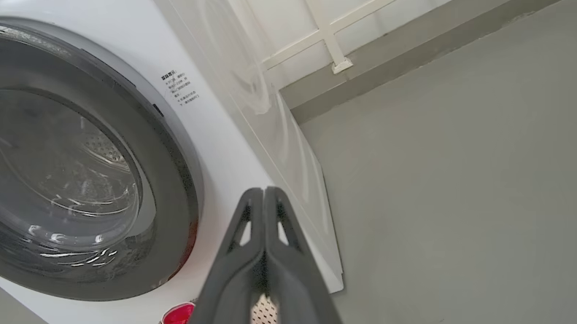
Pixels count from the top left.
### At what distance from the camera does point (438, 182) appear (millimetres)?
768 millimetres

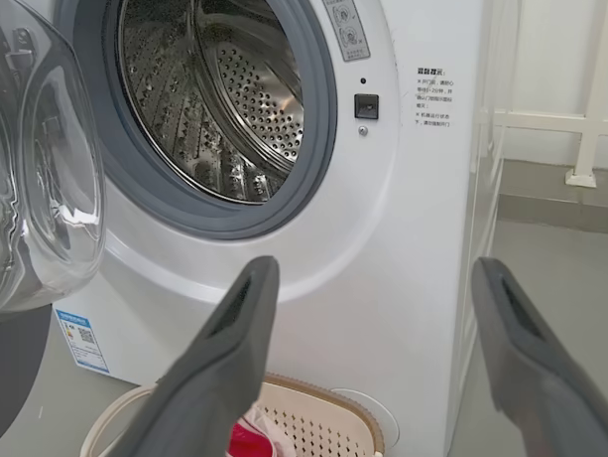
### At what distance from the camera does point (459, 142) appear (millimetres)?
378 millimetres

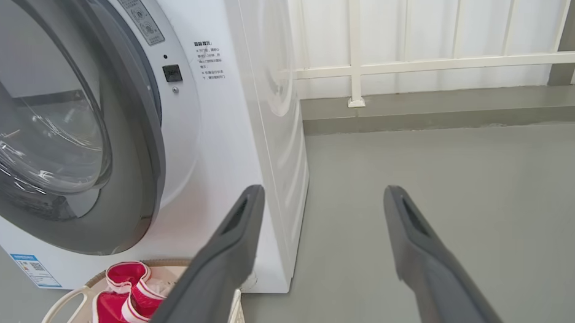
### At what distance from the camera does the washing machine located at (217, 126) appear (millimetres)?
419 millimetres

